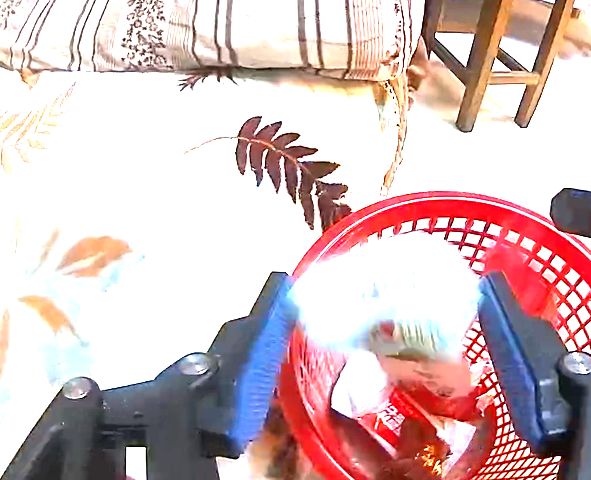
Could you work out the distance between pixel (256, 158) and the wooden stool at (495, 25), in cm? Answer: 77.5 cm
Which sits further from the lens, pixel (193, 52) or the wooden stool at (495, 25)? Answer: the wooden stool at (495, 25)
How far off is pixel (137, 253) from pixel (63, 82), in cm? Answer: 25.6 cm
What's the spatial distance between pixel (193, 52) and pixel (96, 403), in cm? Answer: 34.4 cm
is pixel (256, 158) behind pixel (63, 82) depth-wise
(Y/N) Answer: N
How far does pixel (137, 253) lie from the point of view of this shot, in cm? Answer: 23.9 cm
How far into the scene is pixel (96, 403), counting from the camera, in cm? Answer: 7.7 cm
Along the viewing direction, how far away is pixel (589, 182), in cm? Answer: 87.0 cm
